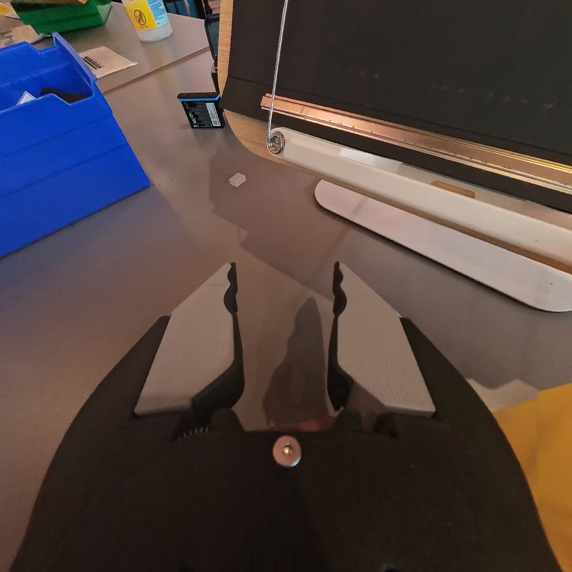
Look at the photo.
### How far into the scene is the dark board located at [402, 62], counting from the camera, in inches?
4.3in or so.

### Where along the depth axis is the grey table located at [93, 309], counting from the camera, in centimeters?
Roughly 20.5cm from the viewpoint.

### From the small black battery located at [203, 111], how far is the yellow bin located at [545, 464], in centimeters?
It comes to 43.5cm.

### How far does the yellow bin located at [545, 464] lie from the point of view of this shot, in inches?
Approximately 3.4in.

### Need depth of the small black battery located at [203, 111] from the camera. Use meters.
About 0.324m.

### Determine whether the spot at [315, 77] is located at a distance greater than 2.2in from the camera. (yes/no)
yes

